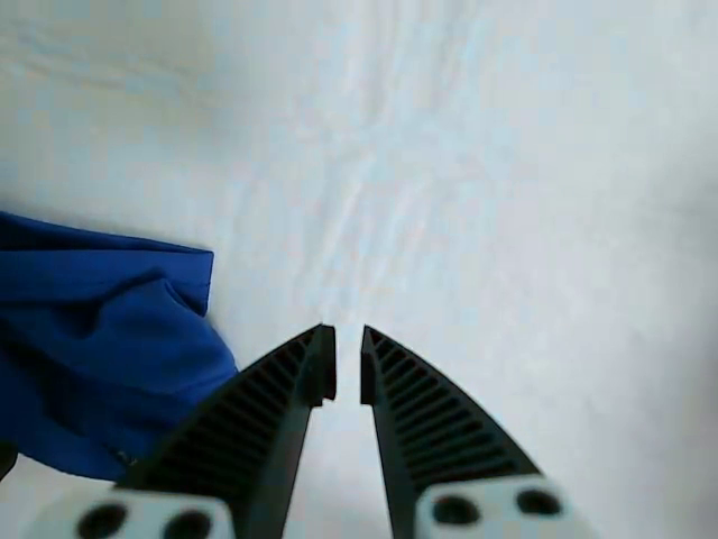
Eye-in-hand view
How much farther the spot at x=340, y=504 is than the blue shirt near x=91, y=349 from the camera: 7.0 centimeters.
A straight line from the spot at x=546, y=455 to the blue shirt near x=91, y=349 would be 18.7 centimeters long.
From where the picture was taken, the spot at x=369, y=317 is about 19.4 centimeters away.
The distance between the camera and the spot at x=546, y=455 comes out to 22.3 centimeters.
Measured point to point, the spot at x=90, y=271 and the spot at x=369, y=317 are 9.7 centimeters apart.
